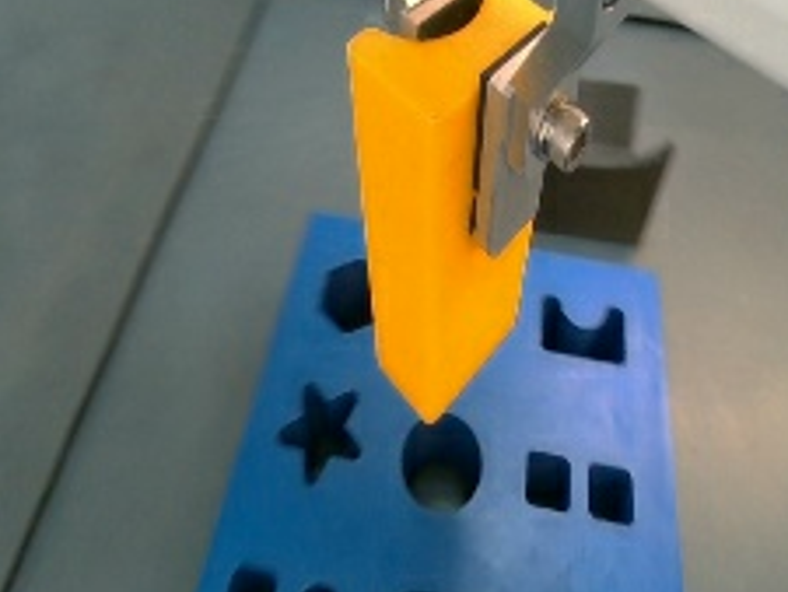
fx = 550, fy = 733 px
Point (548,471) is 3.6 centimetres above the table.
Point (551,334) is 2.7 centimetres above the table.
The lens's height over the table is 32.1 centimetres.
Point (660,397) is 4.9 centimetres above the table.
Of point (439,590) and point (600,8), point (439,590) is lower.
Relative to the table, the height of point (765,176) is 0.0 centimetres.
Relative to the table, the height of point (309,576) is 5.0 centimetres.
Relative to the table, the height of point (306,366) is 4.9 centimetres.
